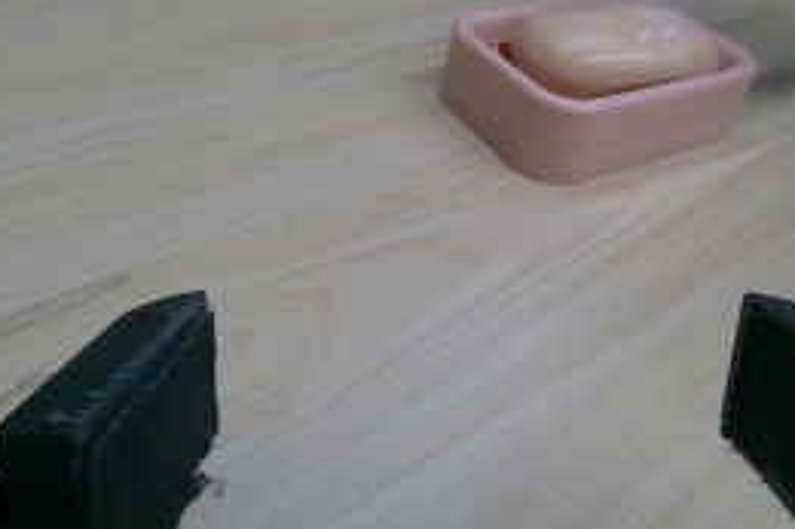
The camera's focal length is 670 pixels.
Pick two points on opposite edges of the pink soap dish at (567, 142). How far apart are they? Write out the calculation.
Actual span: about 13.0 cm
Edges: (446, 74), (731, 126)
Apparent span = sqrt((731 - 446)^2 + (126 - 74)^2) = 290 px
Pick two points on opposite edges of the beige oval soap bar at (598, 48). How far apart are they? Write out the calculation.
Actual span: about 8.8 cm
Edges: (516, 56), (714, 38)
Apparent span = sqrt((714 - 516)^2 + (56 - 38)^2) = 199 px
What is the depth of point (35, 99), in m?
0.265
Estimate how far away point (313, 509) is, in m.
0.163
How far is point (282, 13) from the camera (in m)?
0.341
